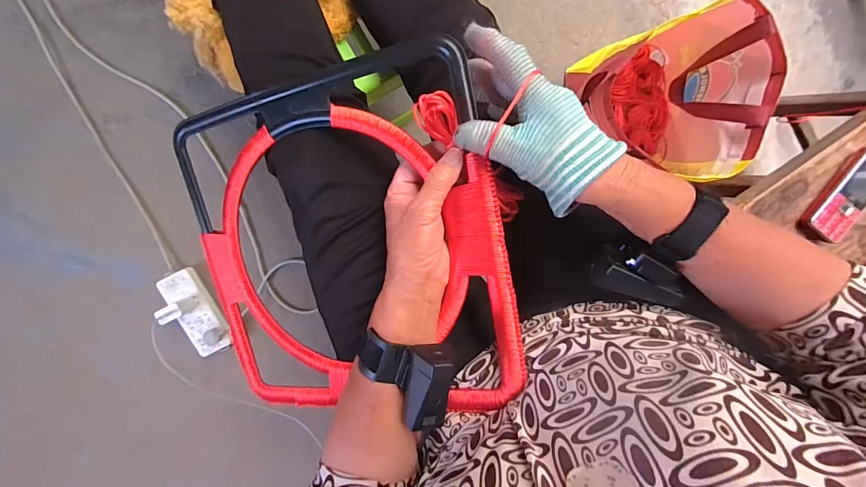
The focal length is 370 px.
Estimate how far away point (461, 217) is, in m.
0.347
